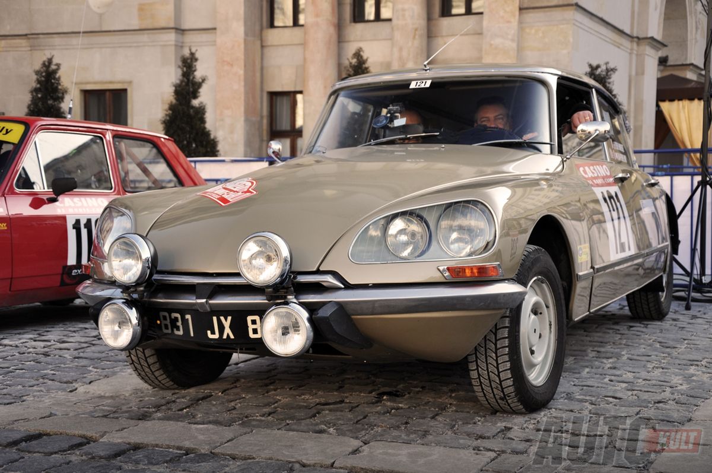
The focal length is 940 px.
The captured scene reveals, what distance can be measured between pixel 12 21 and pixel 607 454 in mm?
30389

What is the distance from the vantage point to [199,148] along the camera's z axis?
85.5ft

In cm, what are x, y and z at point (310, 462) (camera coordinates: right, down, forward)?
(-17, 85, 355)

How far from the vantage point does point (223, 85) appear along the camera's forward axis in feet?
92.9

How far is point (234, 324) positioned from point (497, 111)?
2132 mm

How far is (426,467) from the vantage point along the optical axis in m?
3.48

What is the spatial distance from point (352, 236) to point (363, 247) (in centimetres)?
7

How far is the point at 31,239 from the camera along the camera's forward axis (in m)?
6.95

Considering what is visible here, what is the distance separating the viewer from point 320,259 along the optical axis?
13.0ft

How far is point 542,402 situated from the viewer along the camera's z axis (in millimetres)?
4375

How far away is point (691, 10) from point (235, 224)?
37857mm

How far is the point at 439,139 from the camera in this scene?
532 cm

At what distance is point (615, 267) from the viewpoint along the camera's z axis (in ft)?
18.2

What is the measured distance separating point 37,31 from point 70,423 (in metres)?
28.3

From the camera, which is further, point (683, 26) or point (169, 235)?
point (683, 26)

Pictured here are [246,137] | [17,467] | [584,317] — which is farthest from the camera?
[246,137]

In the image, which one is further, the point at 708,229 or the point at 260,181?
the point at 708,229

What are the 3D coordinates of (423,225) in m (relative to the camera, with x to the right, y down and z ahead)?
(0.28, -0.05, 3.95)

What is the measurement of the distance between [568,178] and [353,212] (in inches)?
57.9

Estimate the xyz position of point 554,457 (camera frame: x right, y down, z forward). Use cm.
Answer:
(76, 84, 360)

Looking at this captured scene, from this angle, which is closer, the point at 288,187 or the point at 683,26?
the point at 288,187

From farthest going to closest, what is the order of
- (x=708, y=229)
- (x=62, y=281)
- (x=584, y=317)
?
(x=708, y=229), (x=62, y=281), (x=584, y=317)

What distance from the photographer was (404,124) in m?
5.51
